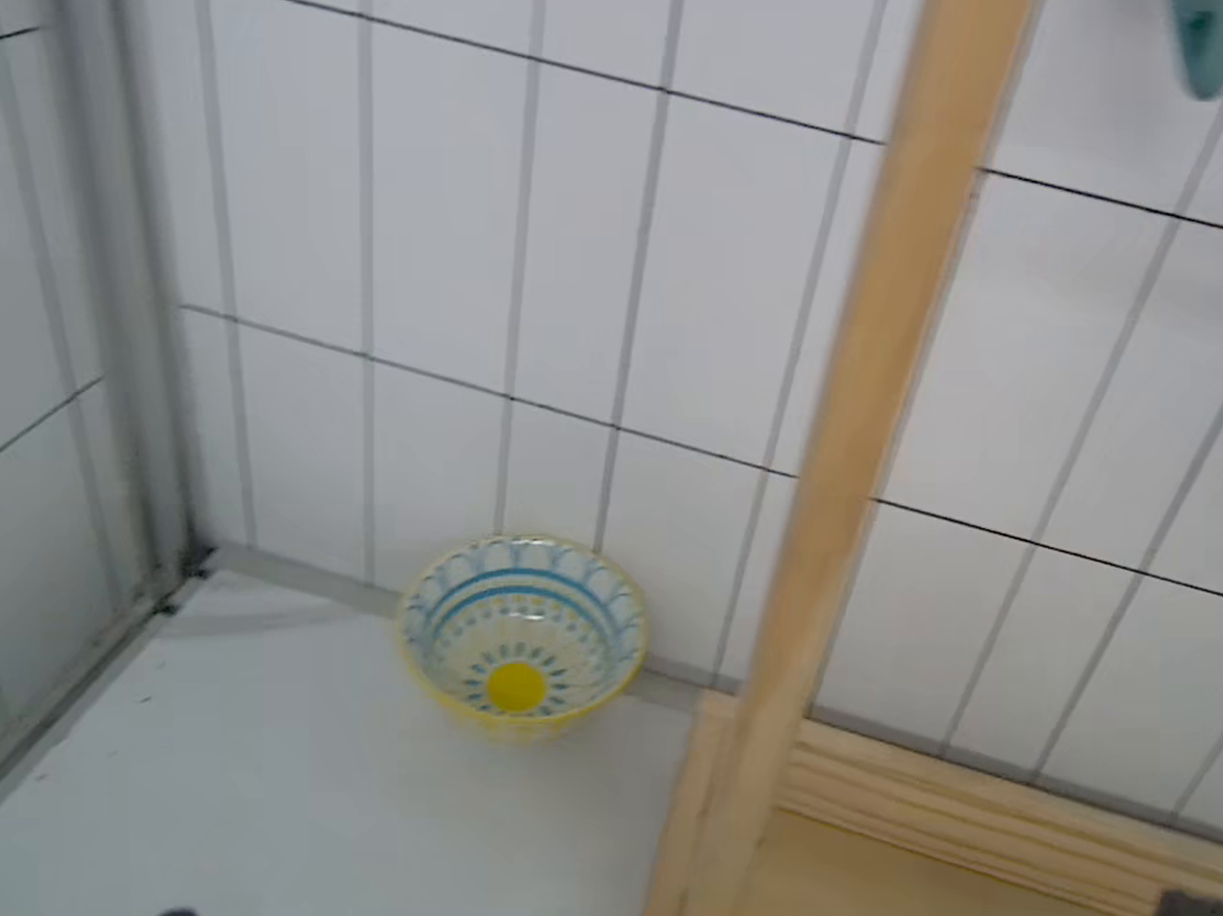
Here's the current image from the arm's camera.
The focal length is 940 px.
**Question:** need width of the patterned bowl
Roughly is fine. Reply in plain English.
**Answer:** Around 0.10 m across.

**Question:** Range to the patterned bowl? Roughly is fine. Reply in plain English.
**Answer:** Its depth is about 0.50 m.

